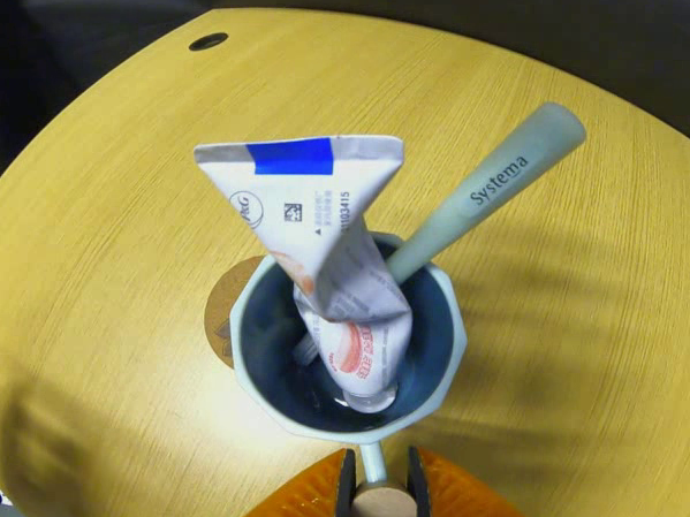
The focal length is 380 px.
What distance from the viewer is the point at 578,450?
17.0 centimetres

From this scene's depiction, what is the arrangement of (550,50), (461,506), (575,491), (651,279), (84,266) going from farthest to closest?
1. (550,50)
2. (84,266)
3. (651,279)
4. (575,491)
5. (461,506)

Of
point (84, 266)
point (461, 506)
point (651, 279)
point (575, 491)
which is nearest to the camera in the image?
point (461, 506)

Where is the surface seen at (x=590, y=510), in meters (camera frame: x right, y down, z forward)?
(0.158, 0.182, 0.146)

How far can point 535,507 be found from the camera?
0.157 meters

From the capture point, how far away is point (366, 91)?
0.312m

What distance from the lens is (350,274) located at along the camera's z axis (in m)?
0.096

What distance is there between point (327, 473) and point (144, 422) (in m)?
0.162

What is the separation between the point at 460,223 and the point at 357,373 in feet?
0.204

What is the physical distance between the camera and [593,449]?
168 millimetres

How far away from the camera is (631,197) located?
9.70 inches

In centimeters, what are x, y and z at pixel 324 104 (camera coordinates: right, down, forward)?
(-2.1, -15.7, 30.7)

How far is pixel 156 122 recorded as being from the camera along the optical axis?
318 mm

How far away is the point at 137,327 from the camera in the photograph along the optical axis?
22.6cm

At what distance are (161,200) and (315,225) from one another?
0.241 metres

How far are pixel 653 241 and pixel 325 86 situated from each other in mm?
328

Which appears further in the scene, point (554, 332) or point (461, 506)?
point (554, 332)

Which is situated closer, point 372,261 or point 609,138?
point 372,261

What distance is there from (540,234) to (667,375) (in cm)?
15.6

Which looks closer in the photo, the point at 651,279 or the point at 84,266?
the point at 651,279

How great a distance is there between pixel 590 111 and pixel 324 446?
0.420 m

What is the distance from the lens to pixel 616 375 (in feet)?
0.616

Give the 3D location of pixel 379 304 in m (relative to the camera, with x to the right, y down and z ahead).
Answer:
(0.009, 0.014, 0.101)
